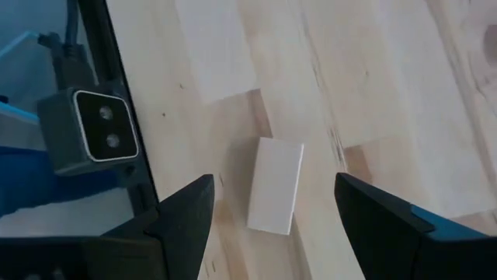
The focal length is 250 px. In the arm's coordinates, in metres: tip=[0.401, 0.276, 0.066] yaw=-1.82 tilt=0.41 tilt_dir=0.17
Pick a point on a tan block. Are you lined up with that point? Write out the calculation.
Tan block: at (276, 185)
Going straight down, the gripper lands at: (283, 171)
Offset right in the image ≈ -0.005 m
Offset up in the image ≈ -0.009 m
Image right, in the arm's axes = (cos(yaw), sin(yaw)) = (cos(-1.82), sin(-1.82)) = (-0.247, -0.969)
Image up, in the arm's axes = (-sin(yaw), cos(yaw)) = (0.969, -0.247)
Move = offset right × image right + offset up × image up = -0.005 × (-0.247, -0.969) + (-0.009) × (0.969, -0.247) = (-0.007, 0.007) m
New position = tip + move = (0.401, 0.276) + (-0.007, 0.007) = (0.394, 0.283) m
Length of the move = √((-0.007)² + 0.007²) = 0.010 m
Lined up (within 0.02 m)? 0.010 < 0.02, so yes
